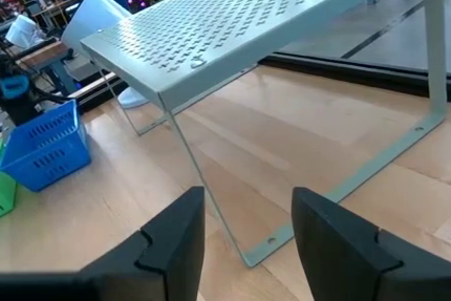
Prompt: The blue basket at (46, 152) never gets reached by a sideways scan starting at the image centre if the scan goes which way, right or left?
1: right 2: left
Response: 1

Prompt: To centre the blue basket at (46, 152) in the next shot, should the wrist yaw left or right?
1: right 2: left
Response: 2

